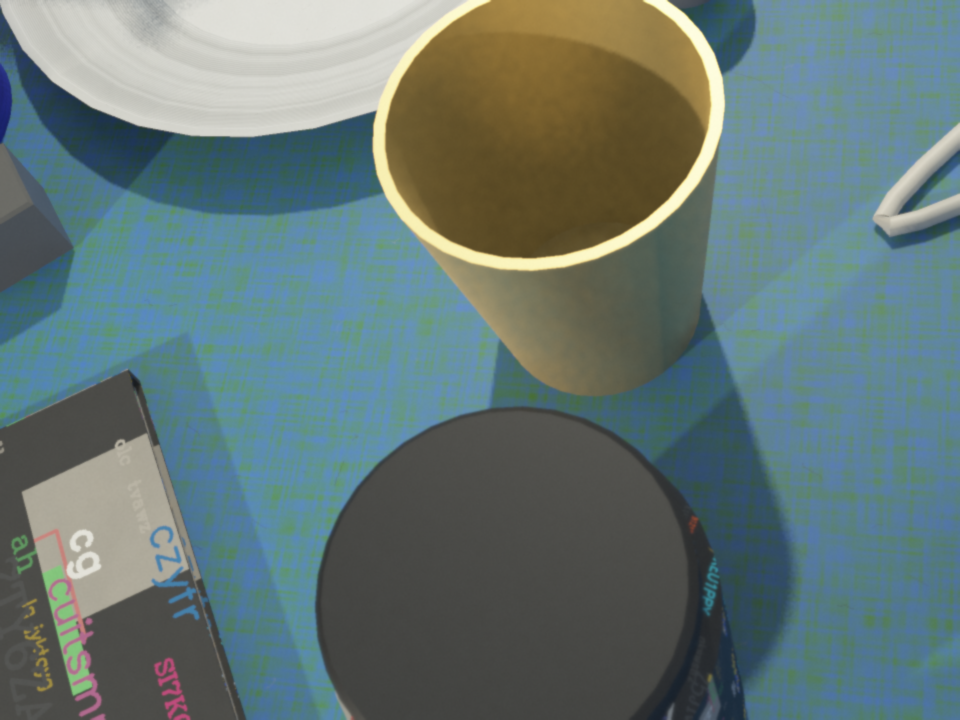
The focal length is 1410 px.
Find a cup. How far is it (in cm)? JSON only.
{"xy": [562, 177], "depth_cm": 44.6}
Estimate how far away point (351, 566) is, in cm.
29.7
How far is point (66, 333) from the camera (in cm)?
49.7
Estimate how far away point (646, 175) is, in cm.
43.6
